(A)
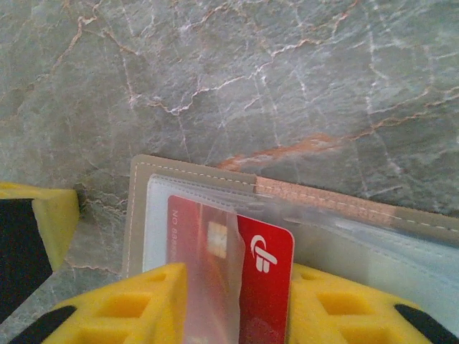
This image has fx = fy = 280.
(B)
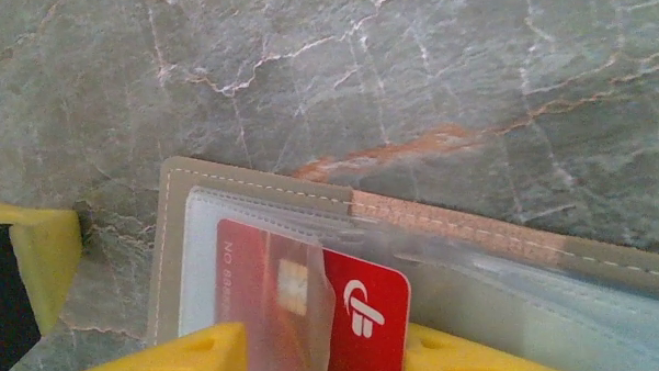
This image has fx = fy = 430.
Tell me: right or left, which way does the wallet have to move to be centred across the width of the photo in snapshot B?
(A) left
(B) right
A
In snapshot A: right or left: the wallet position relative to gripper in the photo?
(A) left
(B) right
B
